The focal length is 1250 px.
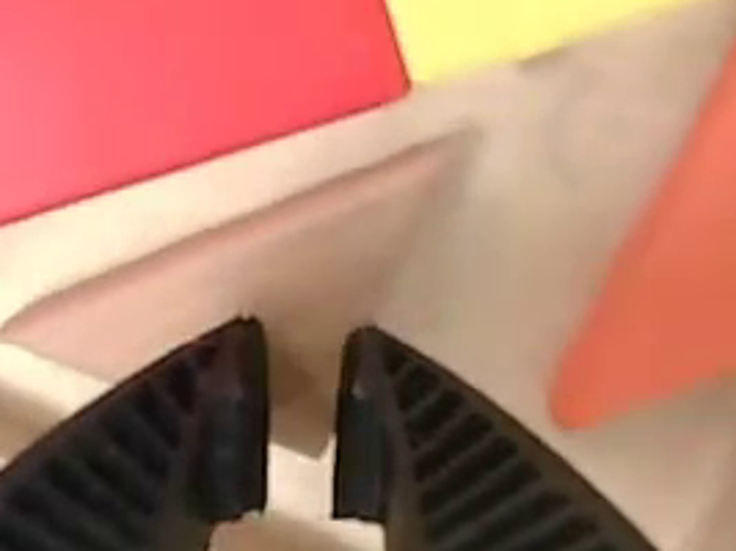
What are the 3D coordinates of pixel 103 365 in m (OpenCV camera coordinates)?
(-0.028, 0.009, 0.133)

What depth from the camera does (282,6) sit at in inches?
4.58

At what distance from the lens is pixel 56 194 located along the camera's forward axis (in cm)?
12.2

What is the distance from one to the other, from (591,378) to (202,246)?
0.139ft

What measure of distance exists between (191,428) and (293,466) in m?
0.034

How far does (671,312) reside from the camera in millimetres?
129

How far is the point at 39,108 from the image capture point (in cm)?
11.9

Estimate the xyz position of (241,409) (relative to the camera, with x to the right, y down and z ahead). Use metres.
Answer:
(-0.011, 0.012, 0.111)

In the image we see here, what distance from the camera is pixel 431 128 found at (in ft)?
0.413

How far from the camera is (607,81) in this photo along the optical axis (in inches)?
4.89

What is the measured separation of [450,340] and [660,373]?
0.022 m

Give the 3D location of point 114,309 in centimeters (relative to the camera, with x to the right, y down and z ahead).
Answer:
(-2.6, 0.4, 13.1)

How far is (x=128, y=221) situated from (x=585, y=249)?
1.87 inches

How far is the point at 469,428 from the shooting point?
11.1 cm

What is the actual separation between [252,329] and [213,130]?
0.78 inches

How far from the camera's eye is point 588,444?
0.137 metres

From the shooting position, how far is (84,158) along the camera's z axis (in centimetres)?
12.1

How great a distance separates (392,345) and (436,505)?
2.2 centimetres
